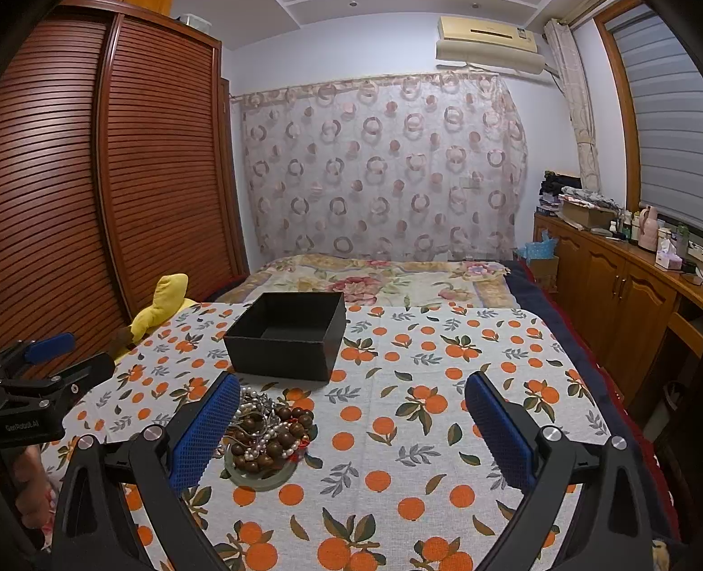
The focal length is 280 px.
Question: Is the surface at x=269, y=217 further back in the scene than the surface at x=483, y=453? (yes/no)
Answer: Yes.

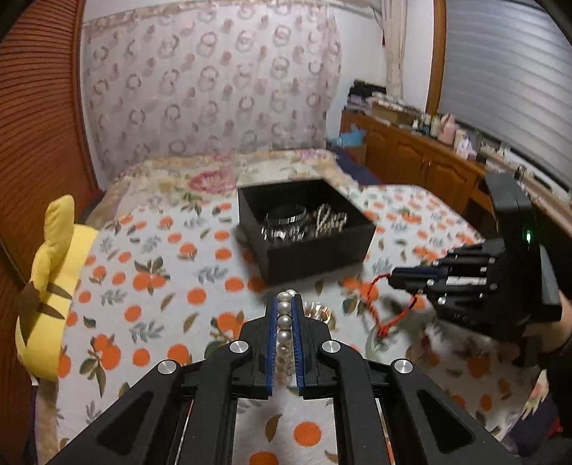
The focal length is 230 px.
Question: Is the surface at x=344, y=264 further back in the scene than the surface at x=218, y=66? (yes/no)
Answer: No.

